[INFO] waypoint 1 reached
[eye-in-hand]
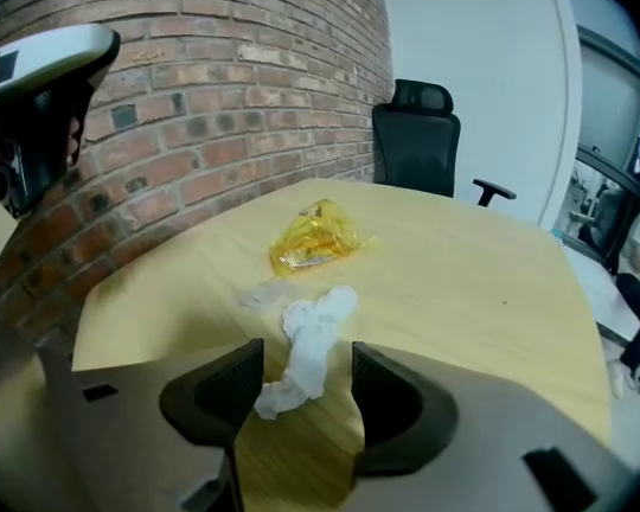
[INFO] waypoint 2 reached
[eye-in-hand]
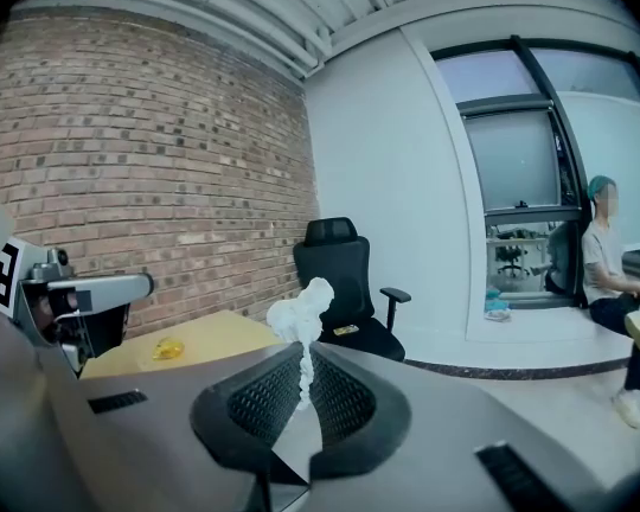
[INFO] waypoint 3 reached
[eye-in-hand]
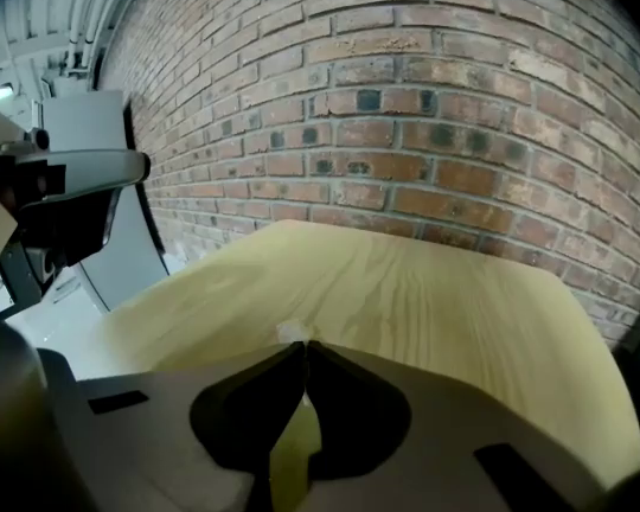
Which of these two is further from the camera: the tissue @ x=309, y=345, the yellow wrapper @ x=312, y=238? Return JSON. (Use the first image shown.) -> {"answer": "yellow wrapper"}
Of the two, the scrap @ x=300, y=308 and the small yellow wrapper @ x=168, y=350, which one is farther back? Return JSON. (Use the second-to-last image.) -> {"answer": "small yellow wrapper"}
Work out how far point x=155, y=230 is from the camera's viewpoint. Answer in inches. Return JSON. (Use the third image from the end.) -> {"answer_in": 10}
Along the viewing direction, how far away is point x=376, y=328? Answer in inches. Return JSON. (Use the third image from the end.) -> {"answer_in": 5}
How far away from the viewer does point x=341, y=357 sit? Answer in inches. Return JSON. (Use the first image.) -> {"answer_in": 5}
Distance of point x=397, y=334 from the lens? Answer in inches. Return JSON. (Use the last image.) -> {"answer_in": 6}
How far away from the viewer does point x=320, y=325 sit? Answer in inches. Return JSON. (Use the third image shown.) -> {"answer_in": 6}
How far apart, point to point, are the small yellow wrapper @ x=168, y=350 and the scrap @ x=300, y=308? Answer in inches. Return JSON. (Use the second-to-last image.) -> {"answer_in": 20}
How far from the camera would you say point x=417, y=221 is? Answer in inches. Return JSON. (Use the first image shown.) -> {"answer_in": 10}
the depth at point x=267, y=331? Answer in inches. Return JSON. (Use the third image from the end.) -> {"answer_in": 5}
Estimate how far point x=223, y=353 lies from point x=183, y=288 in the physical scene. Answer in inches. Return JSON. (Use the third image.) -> {"answer_in": 5}
